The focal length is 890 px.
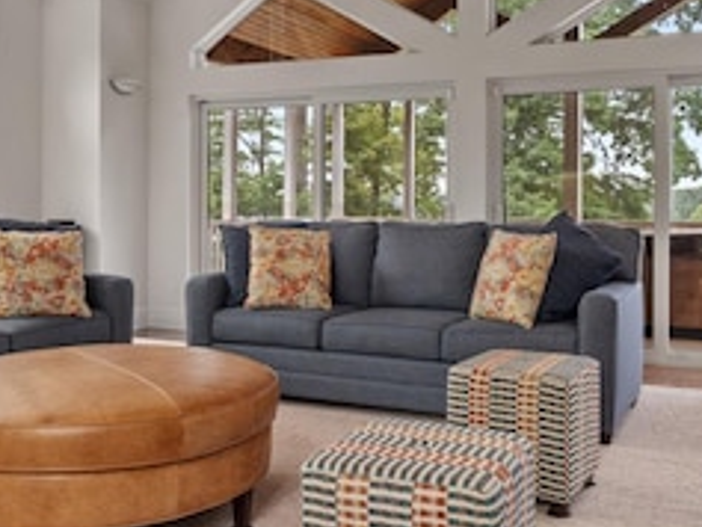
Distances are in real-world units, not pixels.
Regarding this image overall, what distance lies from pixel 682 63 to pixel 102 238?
4428mm

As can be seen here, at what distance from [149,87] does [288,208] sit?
1.59 meters

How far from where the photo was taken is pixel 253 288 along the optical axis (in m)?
4.90

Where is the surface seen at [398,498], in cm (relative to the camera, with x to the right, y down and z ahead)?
(11, 52, 204)

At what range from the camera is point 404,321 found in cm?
445

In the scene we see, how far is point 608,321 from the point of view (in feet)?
12.7

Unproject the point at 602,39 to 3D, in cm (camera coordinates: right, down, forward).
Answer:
(167, -149, 579)

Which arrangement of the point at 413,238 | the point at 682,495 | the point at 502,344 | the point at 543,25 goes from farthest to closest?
the point at 543,25
the point at 413,238
the point at 502,344
the point at 682,495

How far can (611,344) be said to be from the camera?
3890mm

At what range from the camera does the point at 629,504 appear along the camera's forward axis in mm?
3227

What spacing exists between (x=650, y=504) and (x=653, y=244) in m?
2.91

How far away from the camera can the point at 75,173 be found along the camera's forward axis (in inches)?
277

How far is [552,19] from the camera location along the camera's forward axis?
5.90 m

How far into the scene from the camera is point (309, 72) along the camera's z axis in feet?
22.2

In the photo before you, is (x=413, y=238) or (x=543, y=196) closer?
(x=413, y=238)

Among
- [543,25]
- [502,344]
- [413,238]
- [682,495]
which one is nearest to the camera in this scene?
[682,495]

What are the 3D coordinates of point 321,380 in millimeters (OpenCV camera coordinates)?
(-144, 576, 4567)

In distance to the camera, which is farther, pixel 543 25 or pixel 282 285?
pixel 543 25

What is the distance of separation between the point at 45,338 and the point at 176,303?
2.90 metres

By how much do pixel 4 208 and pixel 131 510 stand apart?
15.5 feet

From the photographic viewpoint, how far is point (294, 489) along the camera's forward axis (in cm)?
340

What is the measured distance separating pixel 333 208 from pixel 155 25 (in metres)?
2.18

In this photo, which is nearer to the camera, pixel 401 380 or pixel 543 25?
pixel 401 380
